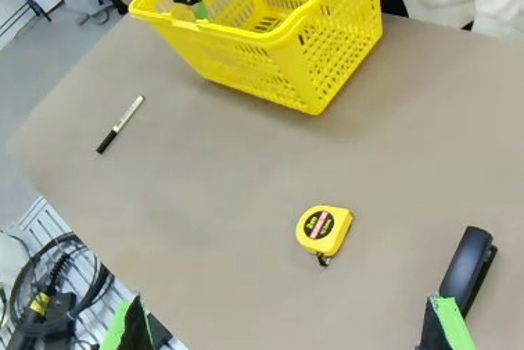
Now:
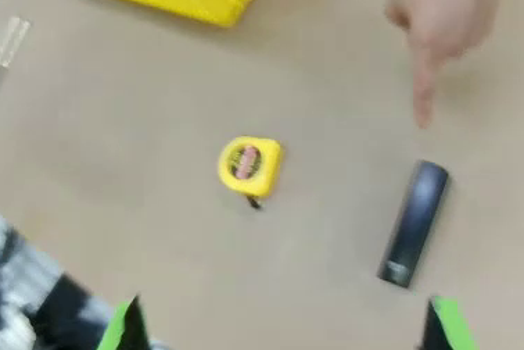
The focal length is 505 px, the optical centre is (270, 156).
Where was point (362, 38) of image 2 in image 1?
[429, 129]
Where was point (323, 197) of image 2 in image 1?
[382, 259]
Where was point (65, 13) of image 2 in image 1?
[177, 97]
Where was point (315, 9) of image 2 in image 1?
[392, 104]
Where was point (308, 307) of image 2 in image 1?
out of view
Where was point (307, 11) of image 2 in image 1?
[385, 106]
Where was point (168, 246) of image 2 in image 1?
[238, 295]
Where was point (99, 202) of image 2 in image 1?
[182, 254]
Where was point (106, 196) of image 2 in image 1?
[189, 249]
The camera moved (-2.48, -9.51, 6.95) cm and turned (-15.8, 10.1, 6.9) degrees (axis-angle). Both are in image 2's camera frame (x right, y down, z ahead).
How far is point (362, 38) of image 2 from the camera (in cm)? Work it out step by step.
Same point in image 1: (429, 129)
Lens distortion: too large to triangulate
Estimated depth: about 55.3 cm
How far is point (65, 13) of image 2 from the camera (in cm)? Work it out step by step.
Same point in image 1: (177, 97)
Lens distortion: too large to triangulate
Estimated depth: about 79.7 cm
